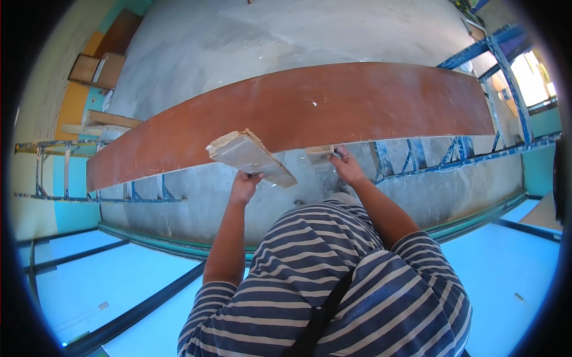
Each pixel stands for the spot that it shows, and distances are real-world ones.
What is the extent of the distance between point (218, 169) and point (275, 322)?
1.395 metres

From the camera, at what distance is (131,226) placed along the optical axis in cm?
156.6

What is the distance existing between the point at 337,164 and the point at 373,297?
1.209 feet

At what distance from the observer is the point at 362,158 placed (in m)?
1.295

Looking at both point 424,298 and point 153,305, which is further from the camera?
point 153,305

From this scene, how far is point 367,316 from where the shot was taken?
0.150 metres

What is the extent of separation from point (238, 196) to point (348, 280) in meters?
0.344

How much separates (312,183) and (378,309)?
1193 millimetres

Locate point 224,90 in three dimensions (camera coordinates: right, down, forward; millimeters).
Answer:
(-208, -287, 508)

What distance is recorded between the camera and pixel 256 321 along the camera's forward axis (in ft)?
0.574

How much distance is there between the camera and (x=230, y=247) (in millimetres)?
421

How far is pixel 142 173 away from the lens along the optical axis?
57.2cm

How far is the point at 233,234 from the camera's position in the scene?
439mm

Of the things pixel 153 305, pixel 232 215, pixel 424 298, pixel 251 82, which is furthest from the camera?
pixel 153 305

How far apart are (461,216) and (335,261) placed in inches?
76.04

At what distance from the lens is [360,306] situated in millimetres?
157

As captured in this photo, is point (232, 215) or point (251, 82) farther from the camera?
point (251, 82)

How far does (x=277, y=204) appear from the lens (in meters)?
1.355

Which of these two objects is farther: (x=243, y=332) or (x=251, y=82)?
(x=251, y=82)

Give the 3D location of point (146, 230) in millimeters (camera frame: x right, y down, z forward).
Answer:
(-1661, 583, 1575)

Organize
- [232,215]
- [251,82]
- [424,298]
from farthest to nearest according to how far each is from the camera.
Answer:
[251,82] > [232,215] > [424,298]

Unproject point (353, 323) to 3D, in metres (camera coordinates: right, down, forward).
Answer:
(0.071, 0.160, 0.147)

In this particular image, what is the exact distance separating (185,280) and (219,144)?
3.839ft
